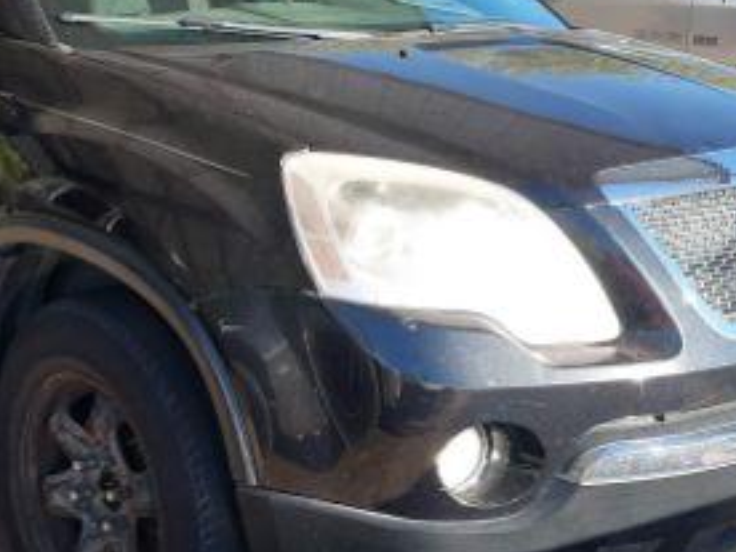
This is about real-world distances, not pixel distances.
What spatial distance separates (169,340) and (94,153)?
416mm

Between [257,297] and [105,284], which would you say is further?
[105,284]

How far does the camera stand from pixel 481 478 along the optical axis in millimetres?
2403

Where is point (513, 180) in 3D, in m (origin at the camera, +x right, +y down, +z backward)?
(0.26, -0.17, -2.49)

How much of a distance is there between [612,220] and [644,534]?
562 mm

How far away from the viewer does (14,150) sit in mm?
2932

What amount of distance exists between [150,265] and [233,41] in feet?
2.57

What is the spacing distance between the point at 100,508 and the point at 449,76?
45.8 inches

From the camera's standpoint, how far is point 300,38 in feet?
10.6

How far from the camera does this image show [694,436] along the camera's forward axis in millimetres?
2498

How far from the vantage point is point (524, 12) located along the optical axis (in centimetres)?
393

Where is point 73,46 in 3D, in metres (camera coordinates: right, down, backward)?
(-0.64, -0.50, -3.01)

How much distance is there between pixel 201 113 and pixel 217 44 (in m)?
0.53

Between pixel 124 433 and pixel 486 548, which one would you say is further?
pixel 124 433

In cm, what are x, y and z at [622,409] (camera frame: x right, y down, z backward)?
(43, 23, -243)

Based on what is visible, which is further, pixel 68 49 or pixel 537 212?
pixel 68 49

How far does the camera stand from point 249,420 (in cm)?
244

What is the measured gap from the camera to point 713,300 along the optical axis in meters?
2.58

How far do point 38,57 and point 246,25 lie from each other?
0.57 metres

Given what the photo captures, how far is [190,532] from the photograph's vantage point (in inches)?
101

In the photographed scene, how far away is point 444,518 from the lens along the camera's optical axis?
236 cm
